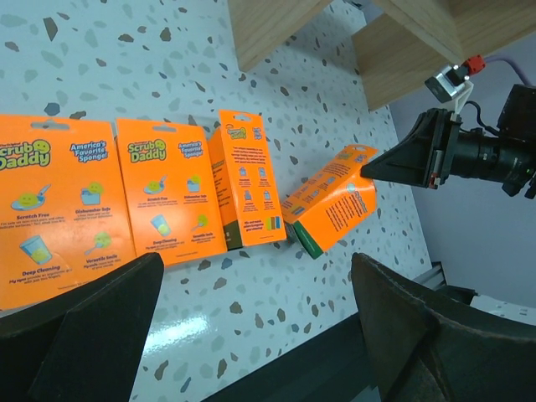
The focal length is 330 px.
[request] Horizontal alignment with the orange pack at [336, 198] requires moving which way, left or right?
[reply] Right.
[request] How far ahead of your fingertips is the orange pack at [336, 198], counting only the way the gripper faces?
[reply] 0.210 metres.
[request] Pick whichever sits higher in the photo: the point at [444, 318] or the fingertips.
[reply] The fingertips.
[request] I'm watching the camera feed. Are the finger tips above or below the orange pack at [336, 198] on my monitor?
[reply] Below.
